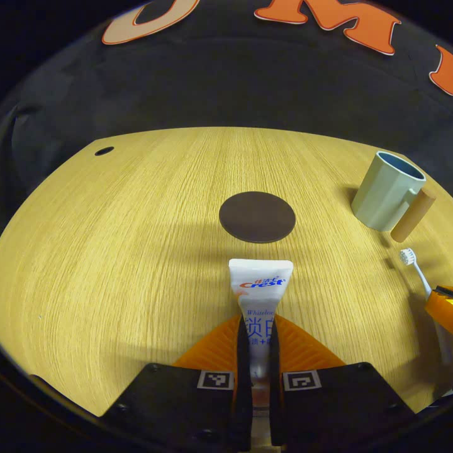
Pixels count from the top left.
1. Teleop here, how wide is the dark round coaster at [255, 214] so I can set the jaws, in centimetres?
9.7 cm
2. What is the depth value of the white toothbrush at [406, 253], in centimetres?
18.7 cm
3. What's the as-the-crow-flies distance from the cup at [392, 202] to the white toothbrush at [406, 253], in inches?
3.2 in
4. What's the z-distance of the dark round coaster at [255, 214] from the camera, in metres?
0.251 m
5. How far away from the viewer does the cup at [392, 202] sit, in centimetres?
21.9 cm
